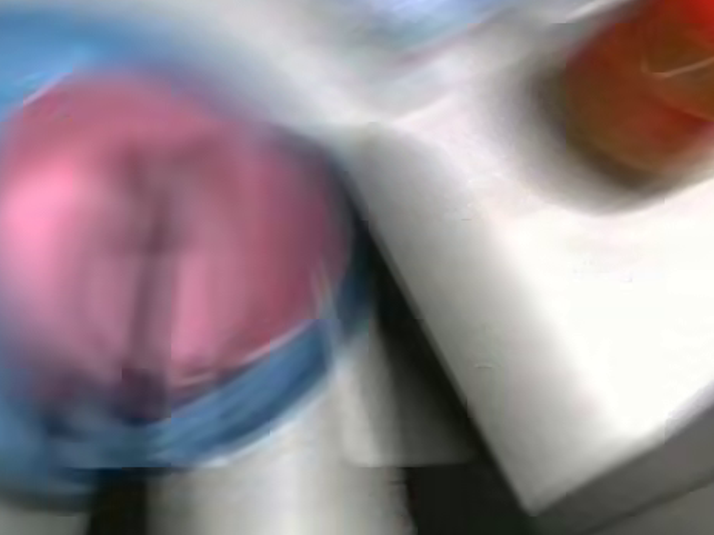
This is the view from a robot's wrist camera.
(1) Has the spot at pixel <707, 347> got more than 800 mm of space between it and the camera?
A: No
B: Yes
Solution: A
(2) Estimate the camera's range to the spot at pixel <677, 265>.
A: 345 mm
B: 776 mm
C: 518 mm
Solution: C
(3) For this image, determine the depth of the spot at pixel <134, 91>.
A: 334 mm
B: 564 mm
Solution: A
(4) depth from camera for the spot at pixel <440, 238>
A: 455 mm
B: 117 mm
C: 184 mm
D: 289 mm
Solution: A
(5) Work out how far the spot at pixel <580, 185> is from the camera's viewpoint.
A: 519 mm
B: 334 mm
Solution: A
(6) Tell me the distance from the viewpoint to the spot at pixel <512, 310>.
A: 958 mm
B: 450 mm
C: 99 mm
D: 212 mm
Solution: B
